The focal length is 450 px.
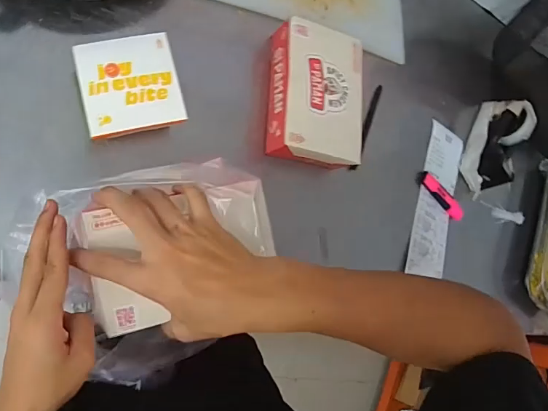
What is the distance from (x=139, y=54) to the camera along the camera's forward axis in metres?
0.46

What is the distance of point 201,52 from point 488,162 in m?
0.49

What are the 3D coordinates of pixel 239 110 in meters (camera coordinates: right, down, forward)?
(-0.041, -0.121, 0.561)

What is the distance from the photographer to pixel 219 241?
0.34 metres

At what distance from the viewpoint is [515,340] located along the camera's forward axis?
323 mm

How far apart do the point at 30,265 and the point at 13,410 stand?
11.7 centimetres

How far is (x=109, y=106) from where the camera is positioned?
0.44 metres

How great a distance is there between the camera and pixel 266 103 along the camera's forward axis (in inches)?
22.68

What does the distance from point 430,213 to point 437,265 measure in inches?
3.23

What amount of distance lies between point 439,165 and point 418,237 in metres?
0.12

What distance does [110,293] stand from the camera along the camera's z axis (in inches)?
13.65

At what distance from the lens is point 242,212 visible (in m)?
0.36

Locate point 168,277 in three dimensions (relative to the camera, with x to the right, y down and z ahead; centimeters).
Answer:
(-7.6, 5.2, 31.7)

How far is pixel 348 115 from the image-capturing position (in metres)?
0.55

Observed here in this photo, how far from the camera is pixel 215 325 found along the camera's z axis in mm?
323

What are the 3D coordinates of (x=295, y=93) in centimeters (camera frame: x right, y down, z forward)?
(3.0, -13.2, 52.7)

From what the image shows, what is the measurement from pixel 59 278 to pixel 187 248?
9.9cm
